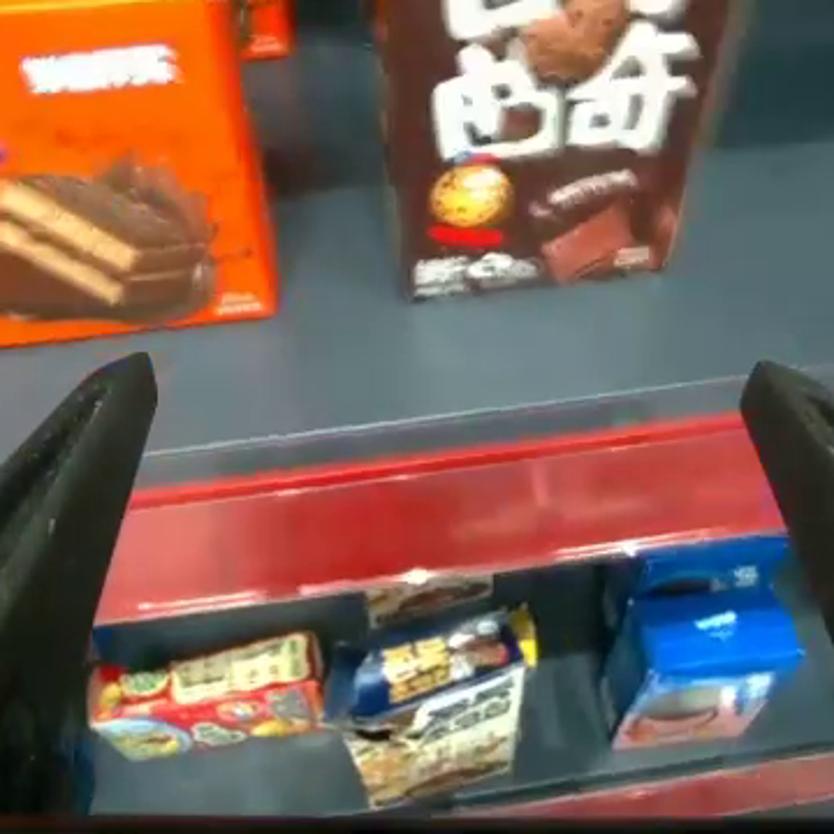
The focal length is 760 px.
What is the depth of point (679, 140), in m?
0.22
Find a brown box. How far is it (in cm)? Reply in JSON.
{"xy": [552, 96], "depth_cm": 20.2}
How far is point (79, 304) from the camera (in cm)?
23.9
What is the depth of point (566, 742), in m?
0.57
